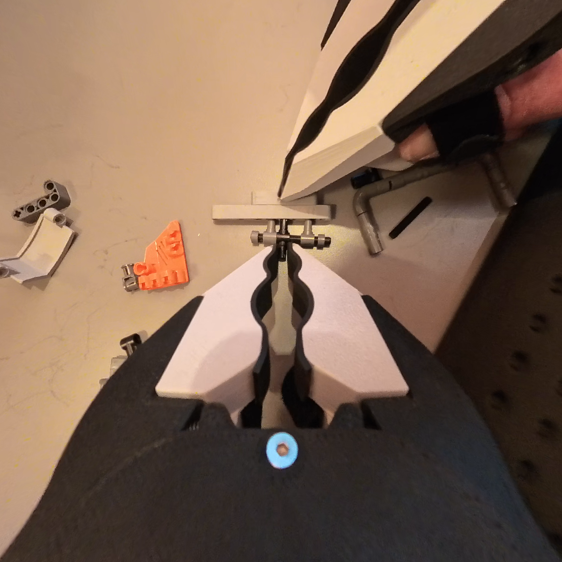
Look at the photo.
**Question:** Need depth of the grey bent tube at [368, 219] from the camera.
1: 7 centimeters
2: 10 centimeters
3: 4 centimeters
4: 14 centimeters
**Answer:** 4

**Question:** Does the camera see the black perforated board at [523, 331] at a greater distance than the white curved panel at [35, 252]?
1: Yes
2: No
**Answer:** 2

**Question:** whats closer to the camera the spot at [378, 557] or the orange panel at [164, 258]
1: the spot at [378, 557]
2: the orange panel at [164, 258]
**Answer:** 1

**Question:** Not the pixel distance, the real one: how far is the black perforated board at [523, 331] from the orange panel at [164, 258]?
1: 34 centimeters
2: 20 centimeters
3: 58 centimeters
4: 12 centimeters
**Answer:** 2

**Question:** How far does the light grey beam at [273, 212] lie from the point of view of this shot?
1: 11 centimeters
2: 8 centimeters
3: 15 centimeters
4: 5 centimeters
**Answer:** 3

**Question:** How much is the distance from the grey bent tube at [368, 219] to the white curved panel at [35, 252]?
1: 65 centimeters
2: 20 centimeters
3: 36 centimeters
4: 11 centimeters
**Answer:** 2

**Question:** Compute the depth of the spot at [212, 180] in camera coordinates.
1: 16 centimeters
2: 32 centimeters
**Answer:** 1

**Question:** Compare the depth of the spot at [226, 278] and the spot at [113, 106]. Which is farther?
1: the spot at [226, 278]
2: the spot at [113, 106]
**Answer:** 2

